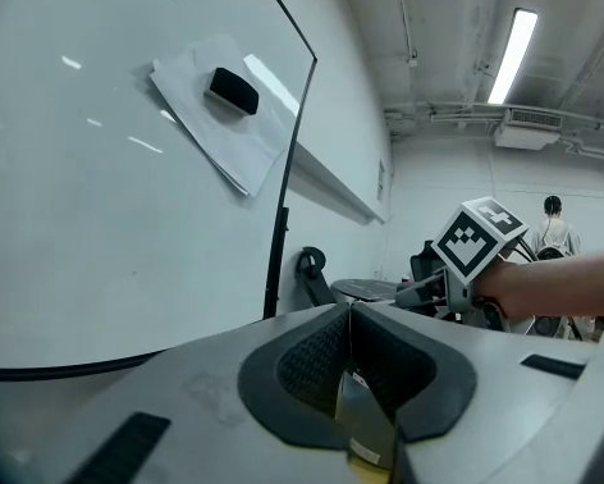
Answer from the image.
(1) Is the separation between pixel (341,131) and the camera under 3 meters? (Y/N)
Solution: Y
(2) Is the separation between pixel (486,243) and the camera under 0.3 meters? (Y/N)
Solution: Y
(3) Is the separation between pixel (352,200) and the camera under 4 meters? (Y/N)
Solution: Y
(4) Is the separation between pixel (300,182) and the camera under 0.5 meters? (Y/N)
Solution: N
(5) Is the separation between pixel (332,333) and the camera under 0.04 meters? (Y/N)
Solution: N
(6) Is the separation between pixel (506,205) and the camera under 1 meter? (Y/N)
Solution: N
